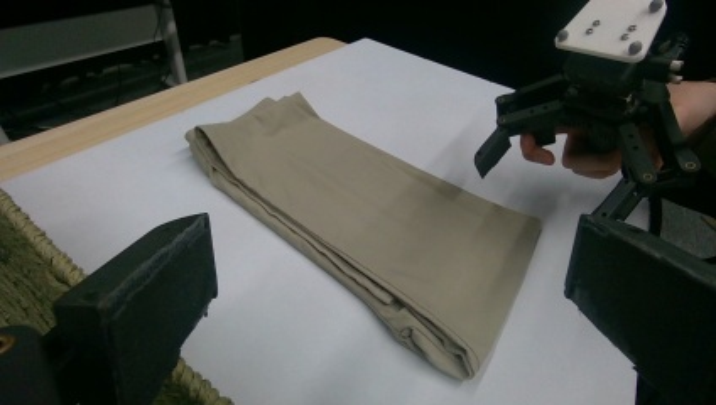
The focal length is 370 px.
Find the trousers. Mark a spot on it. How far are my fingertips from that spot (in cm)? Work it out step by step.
Where the fingertips would meet: at (389, 227), depth ~ 11.4 cm
Trousers: at (363, 221), depth ~ 32.9 cm
Ahead = object depth - fingertip depth = 32.9 - 11.4 = 21.5 cm
Right of the fingertips ~ -0.4 cm
Down from the fingertips ~ 1.0 cm
Straight-line distance = sqrt(ahead**2 + right**2 + down**2) = sqrt(21.5**2 + (-0.4)**2 + 1.0**2) = 21.5 cm
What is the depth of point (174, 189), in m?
0.345
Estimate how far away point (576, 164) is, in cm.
32.1
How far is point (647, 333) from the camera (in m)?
0.069
